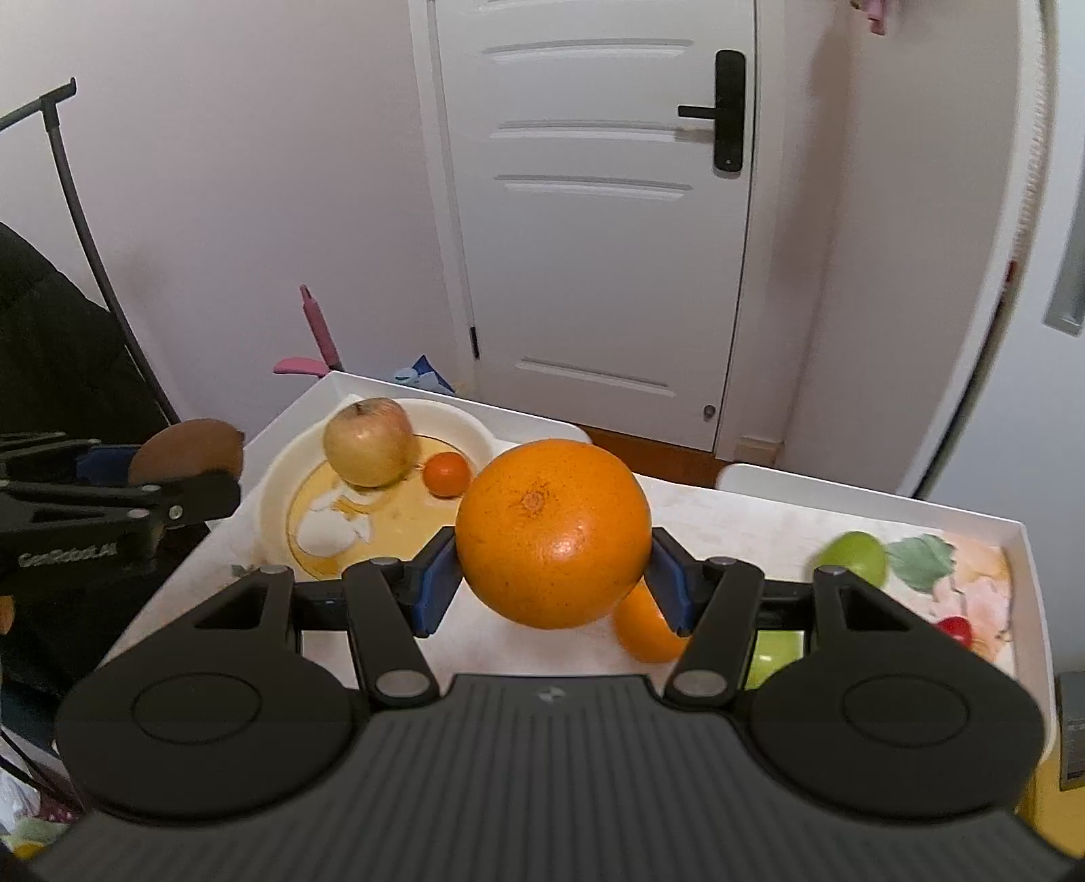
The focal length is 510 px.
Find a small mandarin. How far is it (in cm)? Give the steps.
Position in the image: (446, 473)
Endpoints: (446, 450), (446, 499)
Apparent span = 499 - 450 = 49 px
Real span: about 3.7 cm
Depth = focal length * real span / apparent span = 510 * 3.7 / 49 = 38.5 cm
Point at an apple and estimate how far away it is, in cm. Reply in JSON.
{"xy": [370, 442], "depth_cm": 35.5}
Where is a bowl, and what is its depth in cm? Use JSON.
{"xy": [468, 418], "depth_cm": 40.9}
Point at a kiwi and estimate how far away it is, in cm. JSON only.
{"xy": [187, 448], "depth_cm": 16.9}
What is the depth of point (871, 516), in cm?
32.3
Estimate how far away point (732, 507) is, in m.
0.358
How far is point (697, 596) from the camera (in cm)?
9.5
